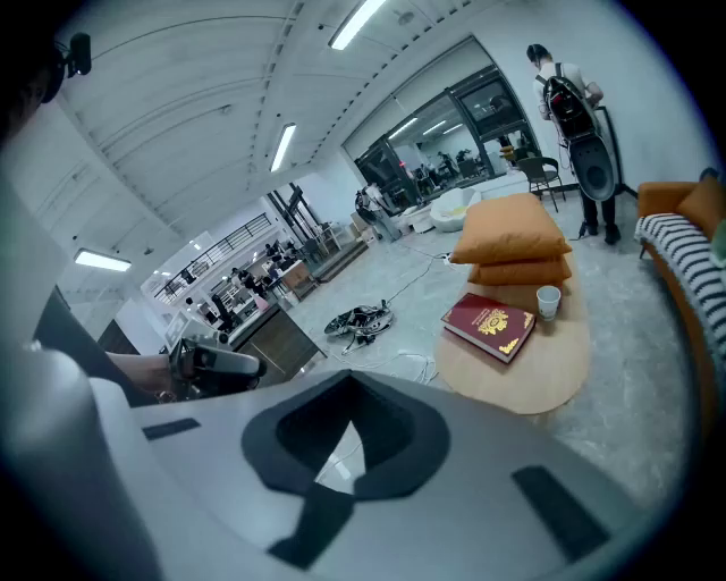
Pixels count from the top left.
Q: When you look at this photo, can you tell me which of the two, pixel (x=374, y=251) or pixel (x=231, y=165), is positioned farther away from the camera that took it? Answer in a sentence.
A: Of the two, pixel (x=374, y=251) and pixel (x=231, y=165), the farther is pixel (x=374, y=251).
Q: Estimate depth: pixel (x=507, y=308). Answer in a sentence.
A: Looking through the camera, pixel (x=507, y=308) is about 0.43 metres away.
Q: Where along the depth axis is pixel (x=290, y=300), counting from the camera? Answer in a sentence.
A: The camera is separated from pixel (x=290, y=300) by 3.77 metres.
